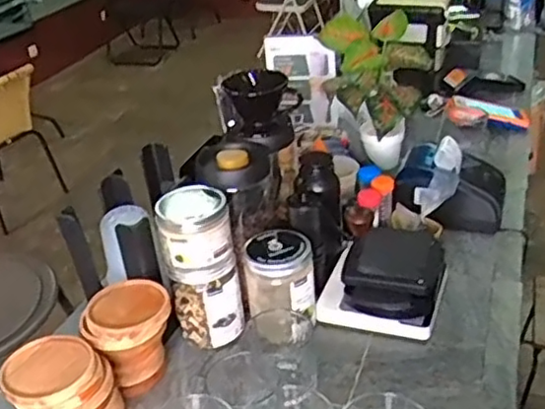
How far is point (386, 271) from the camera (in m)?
0.874
